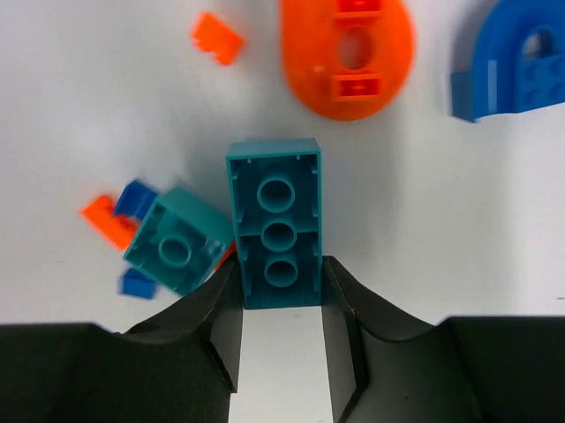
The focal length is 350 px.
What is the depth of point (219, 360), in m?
0.09
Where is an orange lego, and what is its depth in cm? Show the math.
Pixel: (213, 35)
Endpoints: (208, 51), (226, 25)
Apparent size = √((226 - 208)² + (51 - 25)²) = 32 px
Physical size ≈ 1.1 cm
Depth = focal length · physical size / apparent size = 350 · 1.1 / 32 = 12.0 cm
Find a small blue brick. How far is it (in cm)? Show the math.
Pixel: (136, 285)
Endpoints: (121, 280), (156, 287)
Apparent size = √((156 - 121)² + (287 - 280)²) = 36 px
Physical size ≈ 1.6 cm
Depth = focal length · physical size / apparent size = 350 · 1.6 / 36 = 15.6 cm
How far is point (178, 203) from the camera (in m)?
0.14
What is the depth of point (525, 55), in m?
0.12
